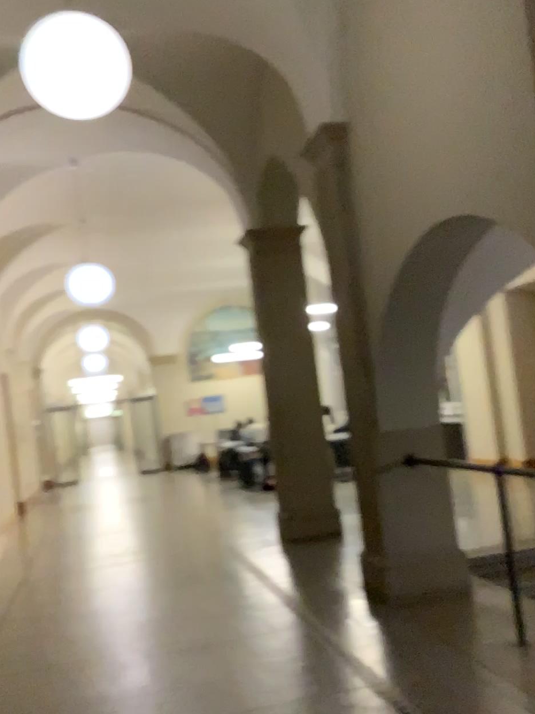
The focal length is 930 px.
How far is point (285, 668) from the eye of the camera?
490 centimetres

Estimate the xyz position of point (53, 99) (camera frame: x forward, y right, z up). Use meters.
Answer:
(4.49, -1.02, 1.23)

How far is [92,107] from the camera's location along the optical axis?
15.1 ft

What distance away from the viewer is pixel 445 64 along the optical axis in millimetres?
4719

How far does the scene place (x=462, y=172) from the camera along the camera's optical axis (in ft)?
15.3

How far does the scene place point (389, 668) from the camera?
15.4 ft

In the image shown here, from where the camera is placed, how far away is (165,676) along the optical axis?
498 centimetres

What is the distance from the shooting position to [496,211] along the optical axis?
4350mm

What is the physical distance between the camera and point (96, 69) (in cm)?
450

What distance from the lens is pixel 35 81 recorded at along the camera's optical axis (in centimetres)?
445
